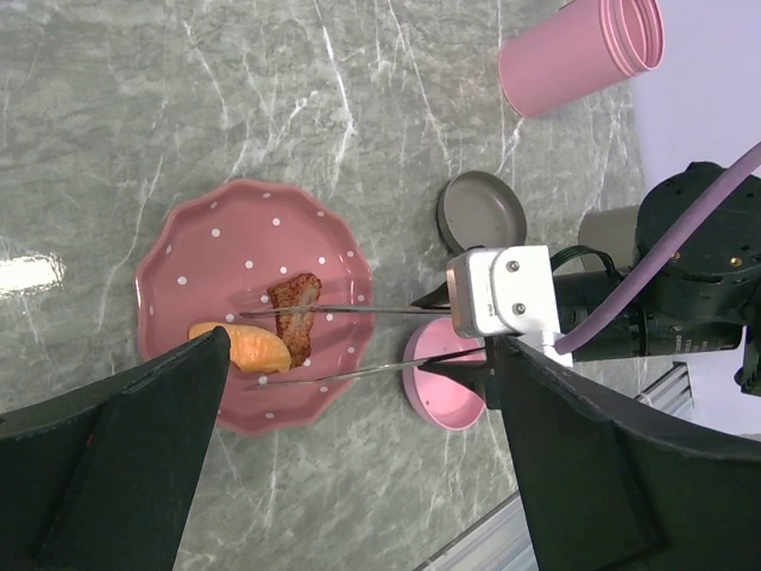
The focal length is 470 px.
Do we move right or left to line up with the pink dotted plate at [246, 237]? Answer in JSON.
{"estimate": "left"}
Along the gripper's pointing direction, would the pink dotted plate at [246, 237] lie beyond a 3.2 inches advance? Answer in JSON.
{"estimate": true}
